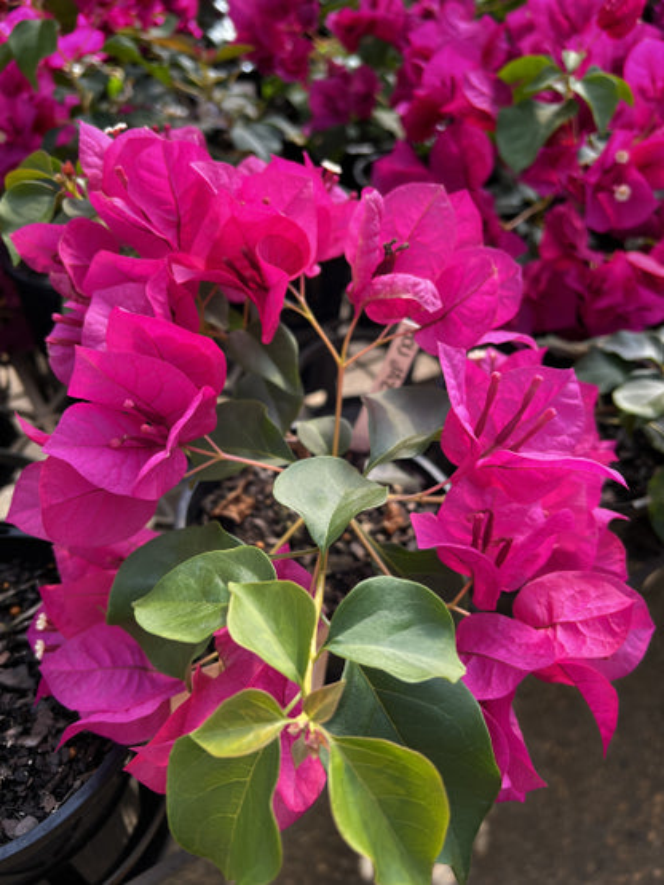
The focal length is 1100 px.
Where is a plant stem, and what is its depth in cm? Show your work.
Location: (318, 605)
Endpoints: (305, 696), (323, 550)
Size in the image = √((323 − 305)² + (696 − 550)²) = 147 px
Actual size ≈ 5.3 cm
Depth = focal length × actual size ÷ size in the image = 1100 × 5.3 ÷ 147 = 39.7 cm
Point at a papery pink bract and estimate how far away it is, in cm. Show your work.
Location: (208, 702)
Endpoints: (187, 699), (323, 786)
Size in the image = √((323 − 187)² + (786 − 699)²) = 161 px
Actual size ≈ 5.6 cm
Depth = focal length × actual size ÷ size in the image = 1100 × 5.6 ÷ 161 = 38.3 cm
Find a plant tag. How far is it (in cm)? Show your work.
Location: (388, 378)
Endpoints: (353, 450), (414, 324)
Size in the image = √((414 − 353)² + (450 − 324)²) = 140 px
Actual size ≈ 7.0 cm
Depth = focal length × actual size ÷ size in the image = 1100 × 7.0 ÷ 140 = 55.0 cm
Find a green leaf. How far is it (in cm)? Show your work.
Location: (149, 578)
Endpoints: (144, 651), (181, 530)
Size in the image = √((181 − 144)² + (651 − 530)²) = 127 px
Actual size ≈ 4.7 cm
Depth = focal length × actual size ÷ size in the image = 1100 × 4.7 ÷ 127 = 40.7 cm
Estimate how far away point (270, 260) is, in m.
0.427
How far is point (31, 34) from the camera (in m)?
0.580
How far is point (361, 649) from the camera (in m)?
0.339
